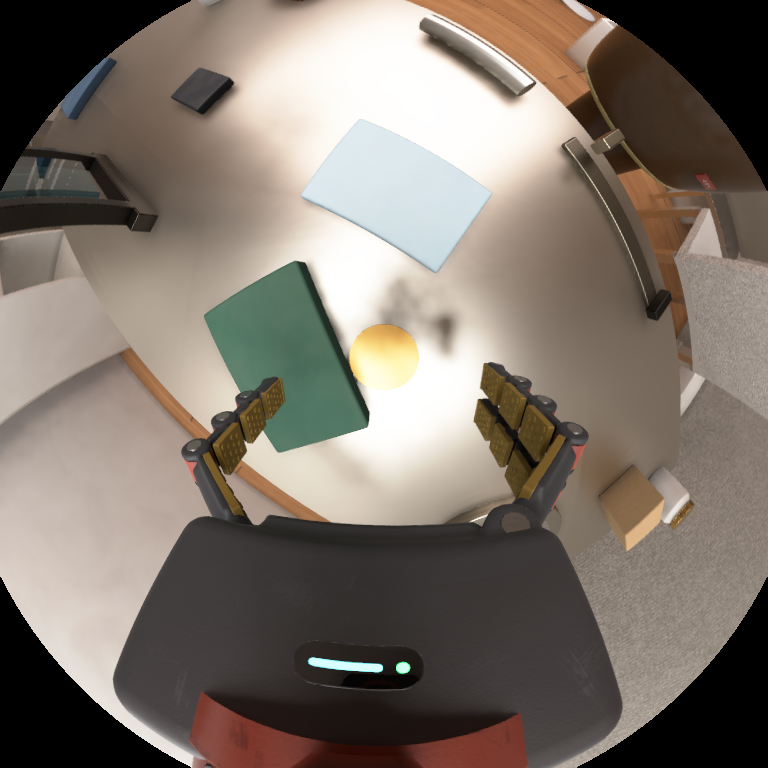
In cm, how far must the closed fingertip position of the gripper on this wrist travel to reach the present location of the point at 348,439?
10.8

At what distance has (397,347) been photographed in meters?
0.216

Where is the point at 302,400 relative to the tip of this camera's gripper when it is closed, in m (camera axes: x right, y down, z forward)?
(-0.067, 0.009, 0.042)

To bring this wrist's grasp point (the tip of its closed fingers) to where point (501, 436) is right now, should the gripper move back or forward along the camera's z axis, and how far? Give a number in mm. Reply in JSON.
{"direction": "back", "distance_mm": 38}

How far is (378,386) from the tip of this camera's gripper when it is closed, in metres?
0.062

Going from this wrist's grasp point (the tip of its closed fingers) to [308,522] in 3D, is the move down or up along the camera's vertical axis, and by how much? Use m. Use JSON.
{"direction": "down", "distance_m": 0.028}

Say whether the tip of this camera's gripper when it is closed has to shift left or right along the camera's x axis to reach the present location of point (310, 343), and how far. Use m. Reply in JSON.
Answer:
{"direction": "left", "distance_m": 0.054}

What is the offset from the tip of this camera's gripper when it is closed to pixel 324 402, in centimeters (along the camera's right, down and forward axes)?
(-4.7, 1.1, 4.3)

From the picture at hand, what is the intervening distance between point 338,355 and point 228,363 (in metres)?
0.100

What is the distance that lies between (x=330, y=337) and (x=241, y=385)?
9.4 cm

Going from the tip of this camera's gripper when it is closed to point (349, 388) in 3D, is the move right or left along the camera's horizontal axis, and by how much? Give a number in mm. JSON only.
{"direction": "left", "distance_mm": 26}

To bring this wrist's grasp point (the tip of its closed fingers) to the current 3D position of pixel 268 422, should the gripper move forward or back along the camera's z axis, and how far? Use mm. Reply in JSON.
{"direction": "forward", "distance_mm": 52}

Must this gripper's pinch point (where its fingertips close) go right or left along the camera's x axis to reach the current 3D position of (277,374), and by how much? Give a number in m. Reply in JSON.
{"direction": "left", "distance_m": 0.086}

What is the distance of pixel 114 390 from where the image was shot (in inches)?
35.60

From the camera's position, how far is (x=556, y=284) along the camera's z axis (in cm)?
19.2

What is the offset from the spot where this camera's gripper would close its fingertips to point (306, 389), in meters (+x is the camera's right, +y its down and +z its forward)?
(-0.062, 0.000, 0.038)

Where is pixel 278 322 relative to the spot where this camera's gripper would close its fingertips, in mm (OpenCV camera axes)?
(-79, -52, 16)

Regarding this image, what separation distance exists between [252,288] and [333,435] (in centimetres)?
14.2

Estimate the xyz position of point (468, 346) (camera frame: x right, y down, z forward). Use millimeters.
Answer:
(74, -33, 218)

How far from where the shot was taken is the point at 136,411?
0.986 meters
